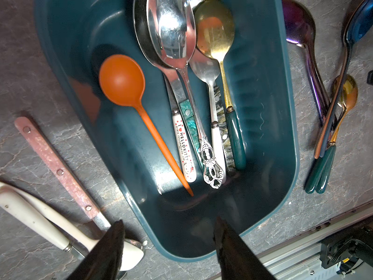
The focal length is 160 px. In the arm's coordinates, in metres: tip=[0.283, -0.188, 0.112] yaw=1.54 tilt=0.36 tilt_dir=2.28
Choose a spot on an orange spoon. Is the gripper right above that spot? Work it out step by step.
Orange spoon: pixel (122, 80)
Going straight down, the gripper lands at: (148, 165)
Error right in the image ~ -0.024 m
Error up in the image ~ 0.087 m
Image right, in the arm's axes = (cos(yaw), sin(yaw)) = (cos(1.54), sin(1.54)) = (0.031, 1.000)
Image up, in the arm's axes = (-sin(yaw), cos(yaw)) = (-1.000, 0.031)
Move = error right * image right + error up * image up = -0.024 * (0.031, 1.000) + 0.087 * (-1.000, 0.031) = (-0.088, -0.021) m
Target = tip + move = (0.283, -0.188) + (-0.088, -0.021) = (0.195, -0.209) m
Length of the move = sqrt((-0.088)**2 + (-0.021)**2) = 0.090 m
Lined up (within 0.02 m)? 0.090 >= 0.02, so no
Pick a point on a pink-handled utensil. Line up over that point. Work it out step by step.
Pink-handled utensil: pixel (57, 165)
Going straight down, the gripper lands at: (148, 165)
Error right in the image ~ -0.089 m
Error up in the image ~ 0.013 m
Image right, in the arm's axes = (cos(yaw), sin(yaw)) = (cos(1.54), sin(1.54)) = (0.031, 1.000)
Image up, in the arm's axes = (-sin(yaw), cos(yaw)) = (-1.000, 0.031)
Move = error right * image right + error up * image up = -0.089 * (0.031, 1.000) + 0.013 * (-1.000, 0.031) = (-0.016, -0.089) m
Target = tip + move = (0.283, -0.188) + (-0.016, -0.089) = (0.267, -0.277) m
Length of the move = sqrt((-0.016)**2 + (-0.089)**2) = 0.090 m
Lined up to begin with (within 0.02 m)? 0.090 >= 0.02, so no
